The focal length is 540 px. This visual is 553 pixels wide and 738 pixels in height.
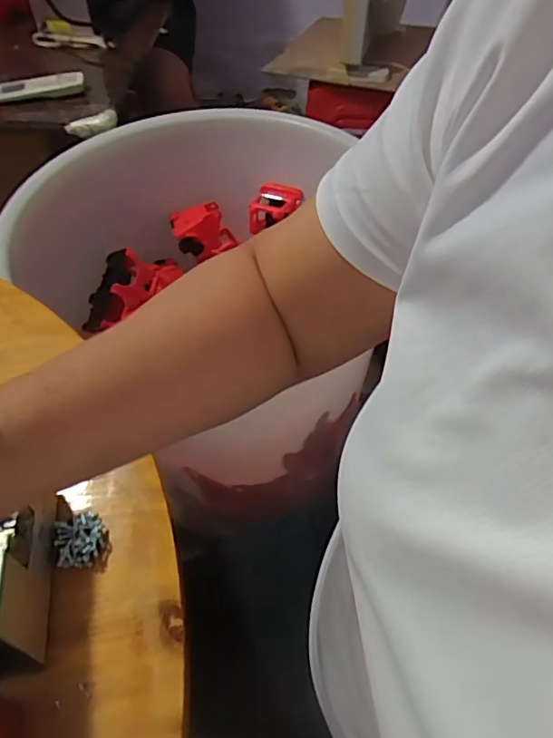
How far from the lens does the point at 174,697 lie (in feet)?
1.057

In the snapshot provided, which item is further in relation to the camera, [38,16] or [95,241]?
[38,16]

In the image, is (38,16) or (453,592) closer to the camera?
(453,592)

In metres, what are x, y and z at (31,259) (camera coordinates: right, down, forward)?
(-0.435, -0.194, 0.960)

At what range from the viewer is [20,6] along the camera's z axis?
45.30 inches

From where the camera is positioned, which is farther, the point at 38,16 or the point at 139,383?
the point at 38,16

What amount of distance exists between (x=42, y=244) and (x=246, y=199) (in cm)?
37.7

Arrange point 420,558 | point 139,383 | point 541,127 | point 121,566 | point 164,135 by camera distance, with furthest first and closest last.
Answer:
point 164,135 > point 121,566 > point 139,383 > point 420,558 > point 541,127

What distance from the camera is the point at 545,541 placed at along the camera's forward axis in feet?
0.496

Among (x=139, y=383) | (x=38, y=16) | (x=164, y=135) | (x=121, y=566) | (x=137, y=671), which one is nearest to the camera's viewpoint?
(x=139, y=383)

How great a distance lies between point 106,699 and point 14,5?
4.431 feet

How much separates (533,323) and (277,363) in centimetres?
17.0

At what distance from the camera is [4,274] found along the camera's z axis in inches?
27.58

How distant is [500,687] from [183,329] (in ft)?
0.608

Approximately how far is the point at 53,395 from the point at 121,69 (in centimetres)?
110.4

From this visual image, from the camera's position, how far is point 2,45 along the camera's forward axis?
43.87 inches

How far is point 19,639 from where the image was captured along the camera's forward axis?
318 millimetres

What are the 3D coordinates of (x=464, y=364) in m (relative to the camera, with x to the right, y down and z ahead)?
(0.063, -0.001, 0.181)

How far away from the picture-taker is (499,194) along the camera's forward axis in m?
0.167

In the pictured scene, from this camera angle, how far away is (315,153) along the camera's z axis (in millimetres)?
948

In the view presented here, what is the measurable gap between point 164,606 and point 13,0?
4.293 ft

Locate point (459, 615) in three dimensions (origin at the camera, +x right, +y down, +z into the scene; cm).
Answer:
(5.8, 7.9, 17.3)

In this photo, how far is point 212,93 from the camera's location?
2414 millimetres
